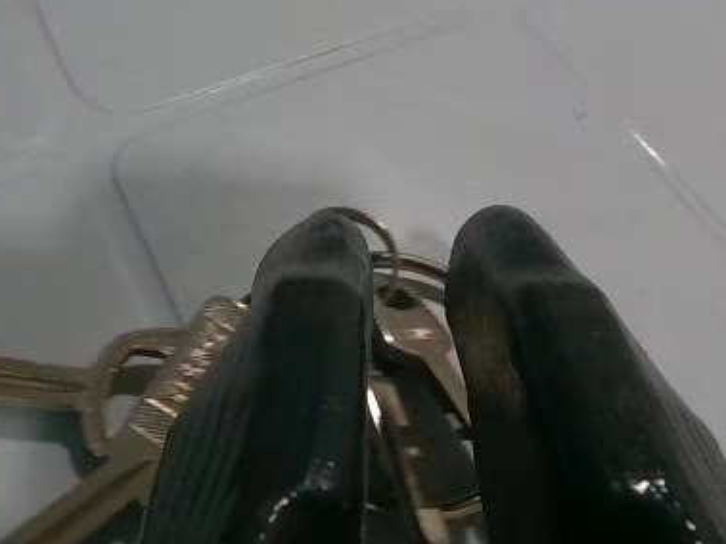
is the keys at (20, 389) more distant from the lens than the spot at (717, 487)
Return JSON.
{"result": true}
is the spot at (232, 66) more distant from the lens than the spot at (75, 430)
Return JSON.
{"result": true}
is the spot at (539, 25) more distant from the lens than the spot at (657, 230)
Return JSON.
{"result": true}
